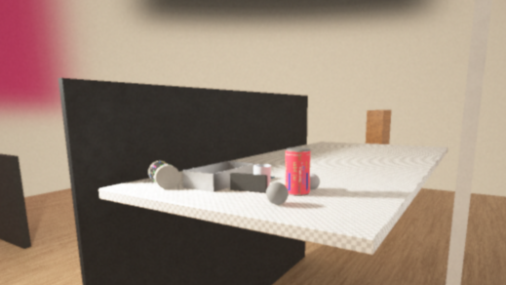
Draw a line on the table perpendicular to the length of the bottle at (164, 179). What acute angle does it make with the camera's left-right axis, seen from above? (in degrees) 26°
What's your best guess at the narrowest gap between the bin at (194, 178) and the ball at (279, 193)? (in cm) 18.7 cm
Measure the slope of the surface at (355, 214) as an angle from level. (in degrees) 0°
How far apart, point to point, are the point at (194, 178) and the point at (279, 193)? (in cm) 30.0 cm
